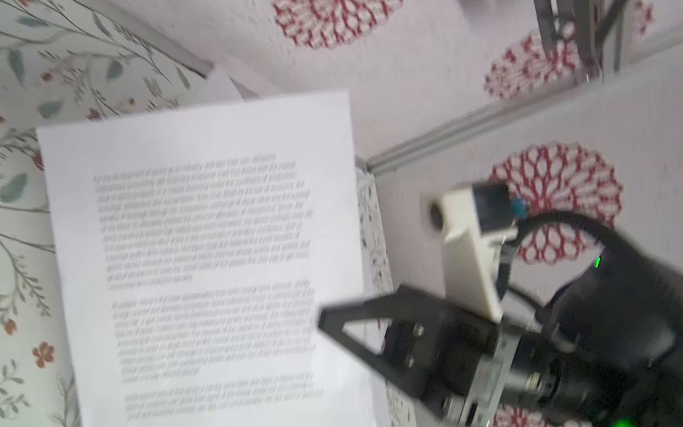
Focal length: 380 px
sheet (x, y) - 213,319
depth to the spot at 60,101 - 29.8 cm
